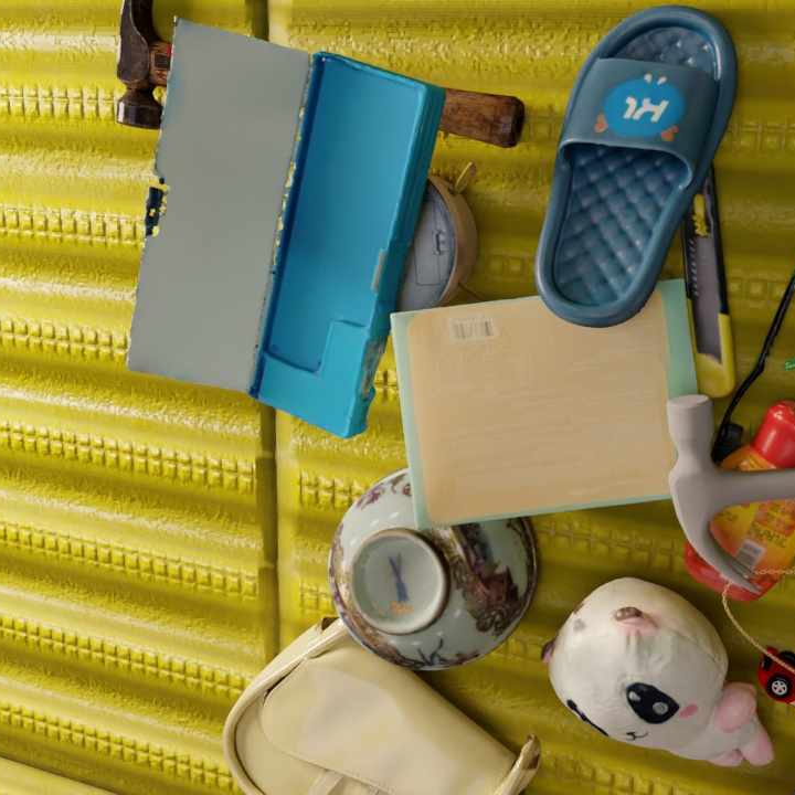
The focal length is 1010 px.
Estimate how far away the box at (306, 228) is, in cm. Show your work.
Endpoints: (338, 55), (258, 401)
Physical span ≈ 24.0 cm
Span in pixels = √((338 − 258)² + (401 − 55)²) = 355 px
Distance = focal length × physical span / span in pixels = 1010 × 24.0 / 355 = 68.3 cm
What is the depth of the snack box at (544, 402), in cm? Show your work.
Endpoints: (400, 416), (697, 383)
Physical span ≈ 19.6 cm
Span in pixels = √((697 − 400)² + (416 − 383)²) = 299 px
Distance = focal length × physical span / span in pixels = 1010 × 19.6 / 299 = 66.2 cm
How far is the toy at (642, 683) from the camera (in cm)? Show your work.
Endpoints: (571, 611), (767, 764)
Physical span ≈ 17.4 cm
Span in pixels = √((767 − 571)² + (764 − 611)²) = 249 px
Distance = focal length × physical span / span in pixels = 1010 × 17.4 / 249 = 70.6 cm
